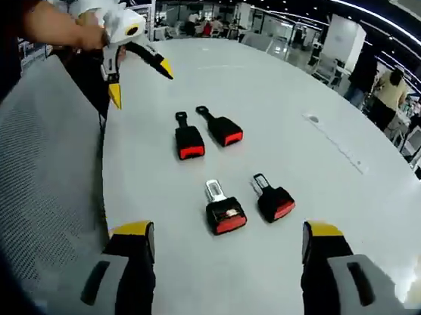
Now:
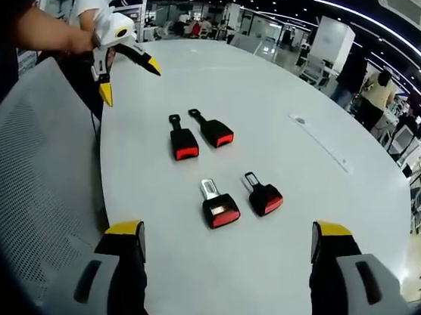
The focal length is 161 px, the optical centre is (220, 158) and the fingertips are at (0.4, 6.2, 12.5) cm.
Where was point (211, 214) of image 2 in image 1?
[214, 219]
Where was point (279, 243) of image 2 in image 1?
[290, 249]
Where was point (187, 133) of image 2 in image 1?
[193, 130]
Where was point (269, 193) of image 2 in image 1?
[280, 197]
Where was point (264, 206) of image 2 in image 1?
[274, 211]
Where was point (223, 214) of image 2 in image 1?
[229, 219]
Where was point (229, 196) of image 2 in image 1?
[235, 200]
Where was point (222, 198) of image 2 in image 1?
[227, 201]
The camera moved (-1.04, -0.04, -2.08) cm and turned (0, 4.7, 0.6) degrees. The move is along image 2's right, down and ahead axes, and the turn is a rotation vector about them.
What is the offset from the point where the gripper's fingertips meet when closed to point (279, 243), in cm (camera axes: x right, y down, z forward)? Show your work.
Match in image 1: (290, 249)
Lens distortion: too large to triangulate
Depth by eye ≈ 25.0 cm
Right of the camera ≈ 10.8 cm
Down from the camera ≈ 15.6 cm
From the fingertips = (right, down, depth) − fingertips = (10.8, 15.6, 25.0) − (0.4, 6.2, 12.5) = (10.4, 9.4, 12.5) cm
Between the fingers? no
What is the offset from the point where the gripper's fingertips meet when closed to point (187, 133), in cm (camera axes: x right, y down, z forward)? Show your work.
Match in image 1: (193, 130)
Lens distortion: small
Corrected for the turn = (193, 130) rotated by (0, -4.7, -0.6) degrees = (179, 130)
Disparity in x = 179 − 187 = -8 px, too small to triangulate
Depth by eye ≈ 34.9 cm
Right of the camera ≈ -7.4 cm
Down from the camera ≈ -5.6 cm
From the fingertips = (right, down, depth) − fingertips = (-7.4, -5.6, 34.9) − (0.4, 6.2, 12.5) = (-7.8, -11.8, 22.4) cm
Between the fingers? no
